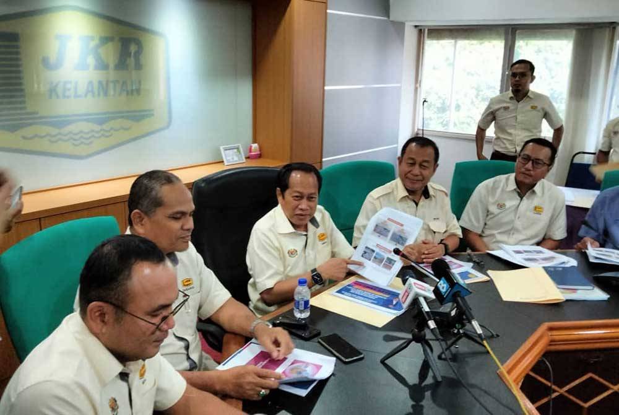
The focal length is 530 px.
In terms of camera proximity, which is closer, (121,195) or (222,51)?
(121,195)

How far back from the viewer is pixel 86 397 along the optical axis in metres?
1.08

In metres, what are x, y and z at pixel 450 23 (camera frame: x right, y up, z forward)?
(1.43, 1.86, 5.36)

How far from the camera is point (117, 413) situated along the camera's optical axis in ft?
3.93

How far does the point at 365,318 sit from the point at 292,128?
2.61 meters

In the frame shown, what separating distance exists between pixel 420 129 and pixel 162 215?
202 inches

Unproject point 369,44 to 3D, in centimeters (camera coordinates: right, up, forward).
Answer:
(56, 152, 498)

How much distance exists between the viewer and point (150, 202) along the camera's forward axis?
5.63ft

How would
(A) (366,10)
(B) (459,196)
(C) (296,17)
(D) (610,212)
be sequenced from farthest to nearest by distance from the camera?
1. (A) (366,10)
2. (C) (296,17)
3. (B) (459,196)
4. (D) (610,212)

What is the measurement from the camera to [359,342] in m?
1.68

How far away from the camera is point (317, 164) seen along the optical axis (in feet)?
15.0

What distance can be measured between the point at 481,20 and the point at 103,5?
3.33 metres

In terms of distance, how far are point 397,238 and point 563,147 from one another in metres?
4.00

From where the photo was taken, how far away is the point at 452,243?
2695mm

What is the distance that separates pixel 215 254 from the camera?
2215 mm

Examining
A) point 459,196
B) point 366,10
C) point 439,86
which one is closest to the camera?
point 459,196

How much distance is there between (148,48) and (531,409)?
10.3 feet

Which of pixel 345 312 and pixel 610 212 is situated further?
pixel 610 212

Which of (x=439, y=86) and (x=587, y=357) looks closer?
(x=587, y=357)

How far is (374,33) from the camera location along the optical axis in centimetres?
504

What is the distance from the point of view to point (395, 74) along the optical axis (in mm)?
5480

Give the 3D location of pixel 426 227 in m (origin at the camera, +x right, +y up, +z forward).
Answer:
(0.61, -0.10, 2.76)

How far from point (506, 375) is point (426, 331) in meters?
0.30
